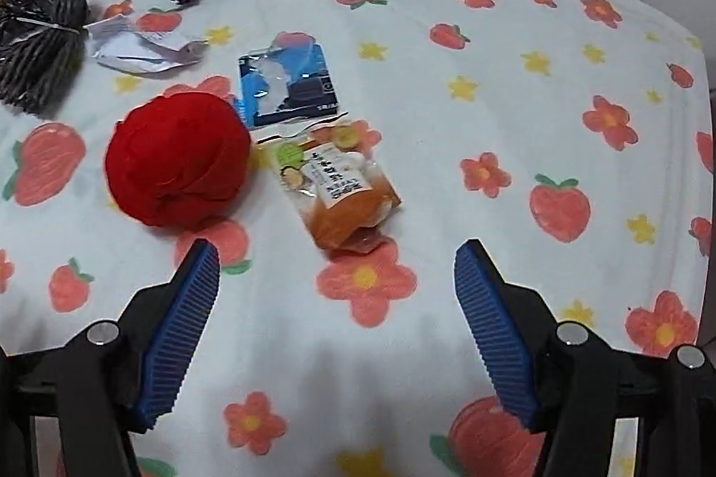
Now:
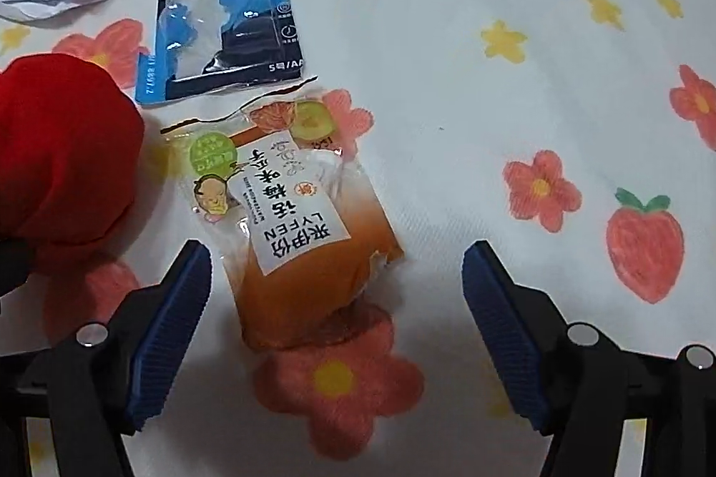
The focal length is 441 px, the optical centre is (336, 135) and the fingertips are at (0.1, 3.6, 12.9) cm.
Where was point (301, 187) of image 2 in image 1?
[344, 167]
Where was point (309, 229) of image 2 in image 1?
[351, 185]
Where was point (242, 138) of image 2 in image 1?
[306, 146]
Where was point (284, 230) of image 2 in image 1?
[337, 186]
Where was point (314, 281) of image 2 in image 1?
[354, 212]
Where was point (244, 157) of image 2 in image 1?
[308, 156]
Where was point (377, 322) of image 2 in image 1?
[387, 243]
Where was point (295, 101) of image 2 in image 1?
[335, 126]
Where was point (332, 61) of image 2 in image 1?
[355, 103]
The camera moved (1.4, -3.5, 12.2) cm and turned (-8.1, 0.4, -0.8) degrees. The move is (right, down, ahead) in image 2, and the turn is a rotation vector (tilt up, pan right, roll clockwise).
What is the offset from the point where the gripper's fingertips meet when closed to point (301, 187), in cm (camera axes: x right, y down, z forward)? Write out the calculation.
Match in image 1: (344, 167)
Lens distortion: small
Corrected for the turn = (344, 167) rotated by (8.1, -0.4, 0.8) degrees = (341, 105)
Disparity in y = 105 - 187 = -82 px
Pixels from centre = 105 - 135 = -30 px
Depth = (focal length · move down - pixels from centre · move ahead) / disparity = (441 · (-3.5) - (-30) · 12.2) / (-82) = (-1543.5 - (-366)) / (-82) = -1177.5 / (-82) = 14.4 cm
Right of the camera = (x - centre x) · depth / focal length = (301 - 336) · 14.4 / 441 = -1.1 cm
Down from the camera = (y - centre y) · depth / focal length = (187 - 135) · 14.4 / 441 = 1.7 cm
Offset = (right, down, depth) - fingertips = (-1.1, 1.7, 14.4) - (0.1, 3.6, 12.9) = (-1.2, -1.9, 1.5) cm
Between the fingers? no
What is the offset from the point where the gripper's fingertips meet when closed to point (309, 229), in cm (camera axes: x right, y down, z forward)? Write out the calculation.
Match in image 1: (351, 185)
Lens distortion: small
Corrected for the turn = (351, 185) rotated by (8.1, -0.4, 0.8) degrees = (348, 123)
Disparity in y = 123 - 229 = -106 px
Pixels from centre = 123 - 135 = -12 px
Depth = (focal length · move down - pixels from centre · move ahead) / disparity = (441 · (-3.5) - (-12) · 12.2) / (-106) = (-1543.5 - (-146.4)) / (-106) = -1397.1 / (-106) = 13.2 cm
Right of the camera = (x - centre x) · depth / focal length = (309 - 336) · 13.2 / 441 = -0.8 cm
Down from the camera = (y - centre y) · depth / focal length = (229 - 135) · 13.2 / 441 = 2.8 cm
Offset = (right, down, depth) - fingertips = (-0.8, 2.8, 13.2) - (0.1, 3.6, 12.9) = (-0.9, -0.8, 0.3) cm
Between the fingers? yes
